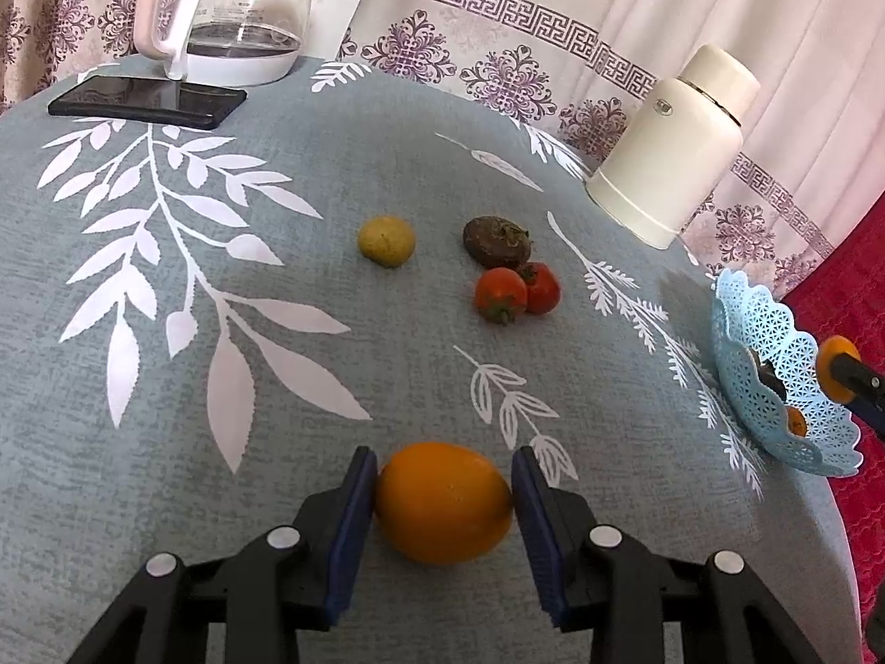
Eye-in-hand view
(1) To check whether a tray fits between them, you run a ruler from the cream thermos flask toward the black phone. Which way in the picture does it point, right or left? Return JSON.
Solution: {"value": "left"}
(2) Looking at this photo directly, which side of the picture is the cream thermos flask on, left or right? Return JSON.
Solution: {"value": "right"}
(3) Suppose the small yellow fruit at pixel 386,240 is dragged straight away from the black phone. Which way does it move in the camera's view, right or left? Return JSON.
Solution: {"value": "right"}
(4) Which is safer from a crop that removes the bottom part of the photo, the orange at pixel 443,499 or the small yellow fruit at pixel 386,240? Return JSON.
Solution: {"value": "the small yellow fruit"}
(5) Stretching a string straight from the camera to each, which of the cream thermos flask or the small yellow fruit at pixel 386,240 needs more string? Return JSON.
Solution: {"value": "the cream thermos flask"}
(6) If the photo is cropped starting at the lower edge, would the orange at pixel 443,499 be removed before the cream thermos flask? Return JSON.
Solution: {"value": "yes"}
